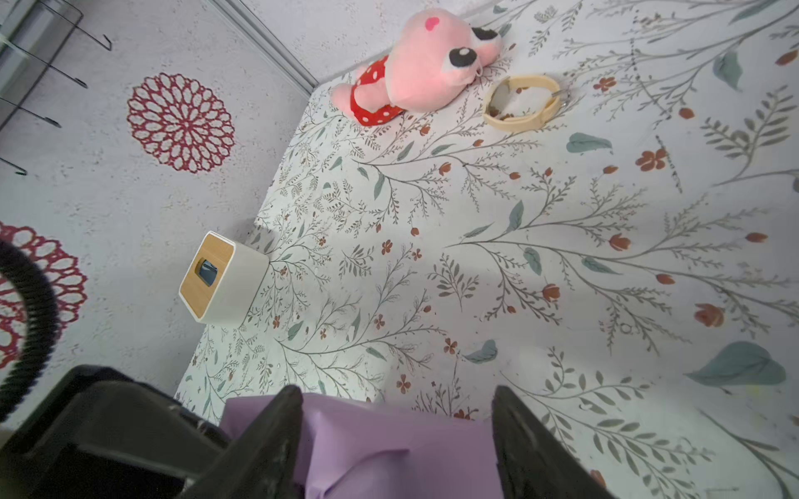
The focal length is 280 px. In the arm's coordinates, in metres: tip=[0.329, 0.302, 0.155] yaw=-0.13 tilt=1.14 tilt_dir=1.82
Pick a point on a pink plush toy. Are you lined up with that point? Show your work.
Pink plush toy: at (442, 50)
Spot straight below the gripper: (522, 409)
Error right in the picture ≈ 0.012 m, ignoring height (the point only appears left of the landing spot because of the viewpoint)
Error up in the picture ≈ 0.294 m
Picture right, in the arm's axes = (cos(yaw), sin(yaw)) = (cos(-0.13), sin(-0.13)) = (0.992, -0.130)
Picture up, in the arm's axes = (-sin(yaw), cos(yaw)) = (0.130, 0.992)
Move = error right * picture right + error up * picture up = 0.012 * (0.992, -0.130) + 0.294 * (0.130, 0.992) = (0.050, 0.290) m
New position = tip + move = (0.329, 0.302) + (0.050, 0.290) = (0.379, 0.592) m
Length of the move = sqrt(0.050^2 + 0.290^2) = 0.294 m
Lined up (within 0.02 m)? 0.294 >= 0.02, so no
